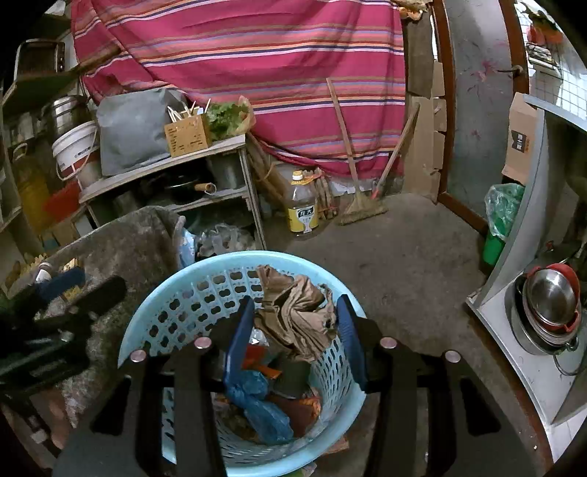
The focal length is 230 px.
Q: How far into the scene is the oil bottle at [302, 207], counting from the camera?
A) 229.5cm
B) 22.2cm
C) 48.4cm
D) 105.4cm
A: D)
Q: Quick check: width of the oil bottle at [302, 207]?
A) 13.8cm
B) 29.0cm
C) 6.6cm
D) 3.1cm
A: A)
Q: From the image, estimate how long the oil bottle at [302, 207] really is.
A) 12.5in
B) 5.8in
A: A)
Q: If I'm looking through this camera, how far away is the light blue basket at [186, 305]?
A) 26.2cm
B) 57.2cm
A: A)
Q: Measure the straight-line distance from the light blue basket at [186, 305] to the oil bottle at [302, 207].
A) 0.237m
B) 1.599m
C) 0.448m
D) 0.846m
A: D)
